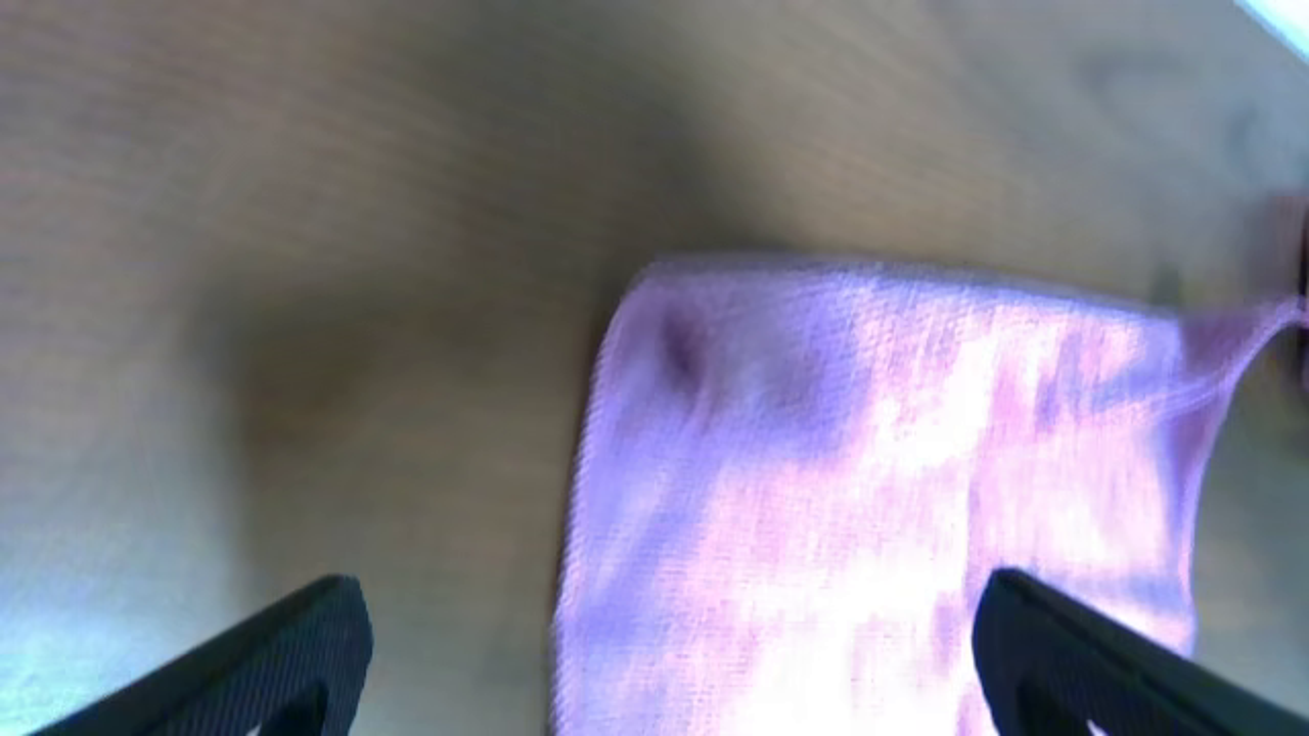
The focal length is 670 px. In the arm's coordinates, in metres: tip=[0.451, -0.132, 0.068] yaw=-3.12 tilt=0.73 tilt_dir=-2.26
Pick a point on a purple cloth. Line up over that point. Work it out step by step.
Purple cloth: at (880, 430)
Spot straight below the gripper: (498, 527)
Error right in the picture: about 0.124 m
Error up in the picture: about 0.023 m
Picture right, in the arm's axes = (cos(yaw), sin(yaw)) = (cos(-3.12), sin(-3.12)) = (-1.000, -0.022)
Picture up, in the arm's axes = (-sin(yaw), cos(yaw)) = (0.022, -1.000)
Move = error right * picture right + error up * picture up = 0.124 * (-1.000, -0.022) + 0.023 * (0.022, -1.000) = (-0.123, -0.026) m
New position = tip + move = (0.451, -0.132) + (-0.123, -0.026) = (0.328, -0.158) m
Distance to move = sqrt((-0.123)^2 + (-0.026)^2) = 0.126 m
Lined up before the move (within 0.02 m)? 0.126 >= 0.02, so no
